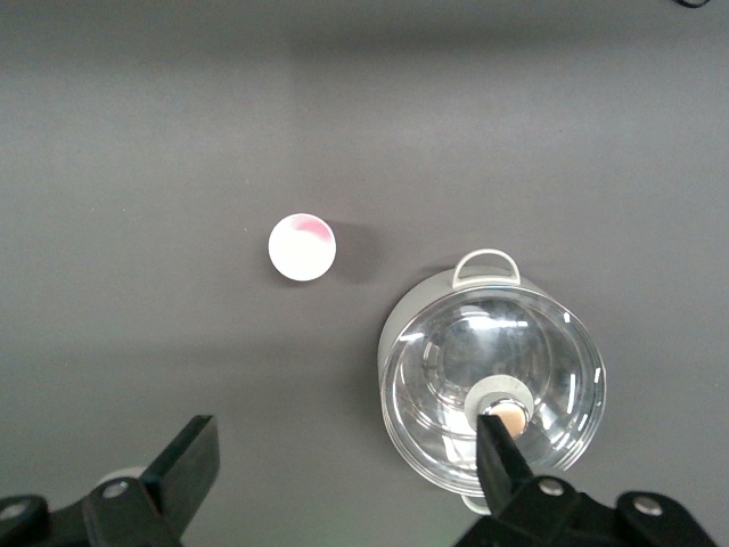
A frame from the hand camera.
Operator: Depth of the grey pot at column 490, row 389 from the viewer? Tell me briefly.
Robot: It's 43.5cm away.
Operator: Give the 3D distance separating the grey pot at column 490, row 389 and pixel column 403, row 218. Tell me briefly.
Robot: It's about 24.5cm.
Operator: I need to know which is nearer the camera, pixel column 138, row 35 or pixel column 613, row 487. Tell me briefly.
Robot: Looks like pixel column 138, row 35.
Operator: At what distance from the camera does pixel column 403, row 218 appear? Tell me briefly.
Robot: 57.5cm from the camera.
Operator: How far from pixel column 583, row 130 is pixel column 613, row 487? Tell me briefly.
Robot: About 50.3cm, straight-line.
Operator: Pixel column 138, row 35 from pixel column 247, row 50, distance? Tell me briefly.
Robot: approx 13.8cm
Operator: Less than 110cm from the camera: is that where pixel column 378, row 360 is?
Robot: Yes.
Operator: Estimate the distance between the camera and pixel column 247, row 390. Tell me briefly.
Robot: About 62.0cm.
